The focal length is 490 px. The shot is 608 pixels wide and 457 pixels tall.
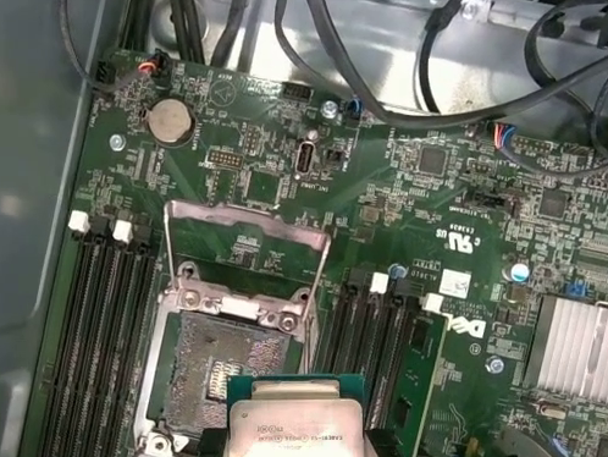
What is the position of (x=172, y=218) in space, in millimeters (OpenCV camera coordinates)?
(-61, -5, 224)

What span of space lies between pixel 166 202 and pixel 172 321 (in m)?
0.056

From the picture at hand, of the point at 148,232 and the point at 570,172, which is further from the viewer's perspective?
the point at 570,172

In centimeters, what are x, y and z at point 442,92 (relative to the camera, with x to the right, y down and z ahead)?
(6.7, -6.6, 24.4)

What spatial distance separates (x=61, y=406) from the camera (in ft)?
0.713

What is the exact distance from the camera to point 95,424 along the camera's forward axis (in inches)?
8.58

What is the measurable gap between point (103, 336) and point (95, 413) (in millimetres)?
37

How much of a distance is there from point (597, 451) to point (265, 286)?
171 millimetres

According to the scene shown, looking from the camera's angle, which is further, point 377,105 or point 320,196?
point 320,196

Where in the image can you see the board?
(468, 181)

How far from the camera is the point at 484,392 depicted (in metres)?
0.225

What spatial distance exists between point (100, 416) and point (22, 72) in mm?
153

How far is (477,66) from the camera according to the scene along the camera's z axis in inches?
9.71

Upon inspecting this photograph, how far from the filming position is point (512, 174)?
231mm

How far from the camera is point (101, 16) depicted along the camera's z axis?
22.2 centimetres

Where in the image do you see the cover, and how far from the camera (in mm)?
[243,210], 223 mm

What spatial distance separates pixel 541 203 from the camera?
23.1cm

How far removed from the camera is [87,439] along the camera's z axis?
8.57 inches

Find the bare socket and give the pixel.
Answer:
(217, 370)
